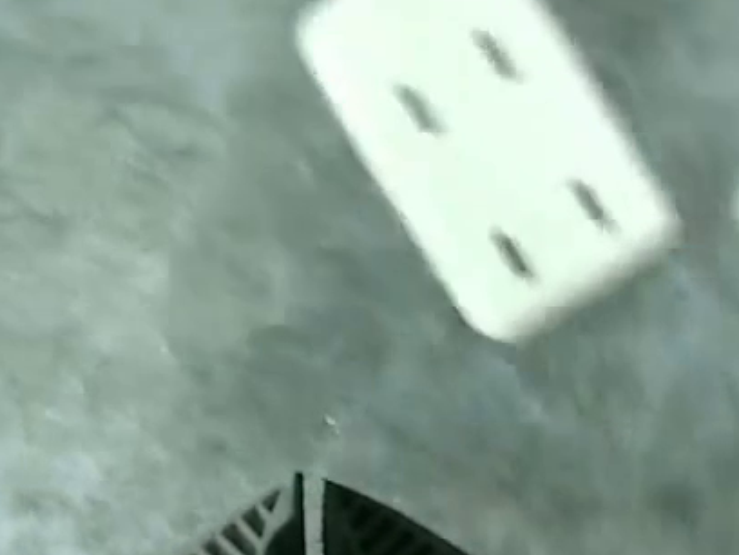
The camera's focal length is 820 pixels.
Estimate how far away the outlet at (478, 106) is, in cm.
10.4
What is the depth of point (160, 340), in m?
0.131
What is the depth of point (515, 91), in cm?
10.4
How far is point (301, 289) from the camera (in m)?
0.128
